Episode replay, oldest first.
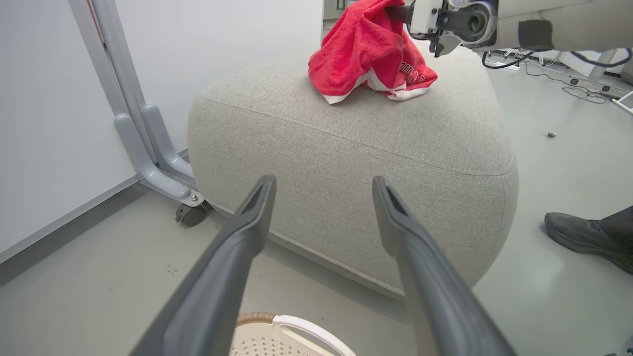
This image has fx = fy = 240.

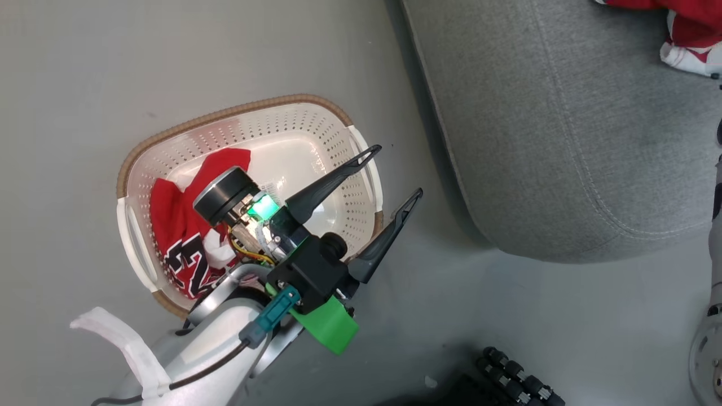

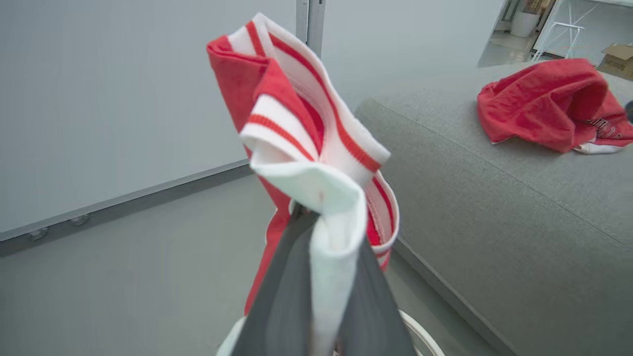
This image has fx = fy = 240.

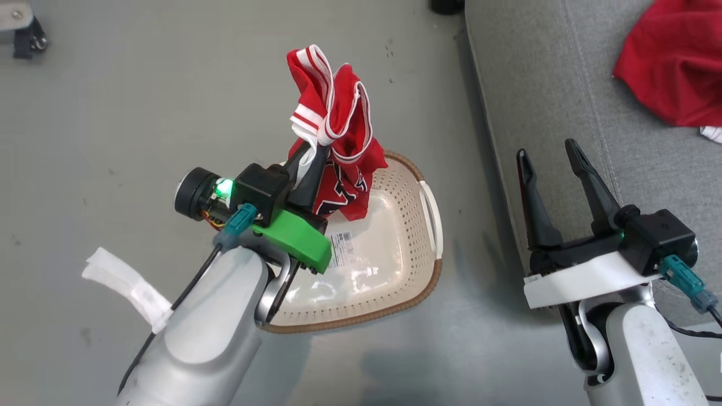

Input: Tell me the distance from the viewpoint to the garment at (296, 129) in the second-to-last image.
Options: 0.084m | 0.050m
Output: 0.084m
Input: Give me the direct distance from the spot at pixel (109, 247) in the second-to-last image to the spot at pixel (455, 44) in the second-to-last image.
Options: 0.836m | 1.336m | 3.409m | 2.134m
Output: 1.336m
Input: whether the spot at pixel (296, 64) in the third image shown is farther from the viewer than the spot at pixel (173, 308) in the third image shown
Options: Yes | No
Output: No
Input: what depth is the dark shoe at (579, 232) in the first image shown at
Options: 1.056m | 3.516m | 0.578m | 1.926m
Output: 0.578m
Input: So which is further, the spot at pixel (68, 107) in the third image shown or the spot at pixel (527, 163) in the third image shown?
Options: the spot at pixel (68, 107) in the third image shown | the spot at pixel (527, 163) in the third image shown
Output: the spot at pixel (68, 107) in the third image shown
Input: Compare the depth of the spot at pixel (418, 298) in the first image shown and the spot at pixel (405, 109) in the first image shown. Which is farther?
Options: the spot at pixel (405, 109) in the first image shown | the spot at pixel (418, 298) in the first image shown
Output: the spot at pixel (405, 109) in the first image shown
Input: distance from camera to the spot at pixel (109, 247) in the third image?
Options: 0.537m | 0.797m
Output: 0.537m
